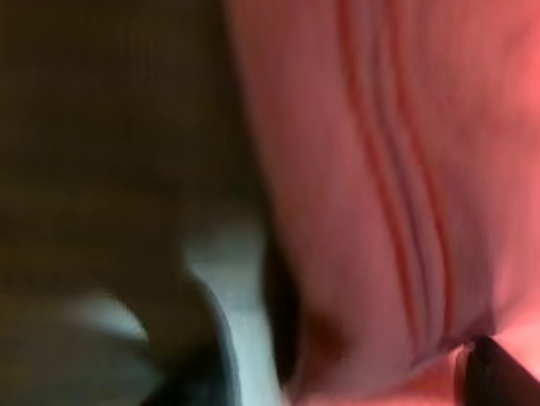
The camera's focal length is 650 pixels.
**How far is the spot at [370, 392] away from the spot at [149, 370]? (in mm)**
32 mm.

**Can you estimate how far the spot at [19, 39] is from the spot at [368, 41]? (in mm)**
43 mm.

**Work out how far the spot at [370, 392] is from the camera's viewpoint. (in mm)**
100 mm.

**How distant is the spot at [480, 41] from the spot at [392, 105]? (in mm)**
16 mm.

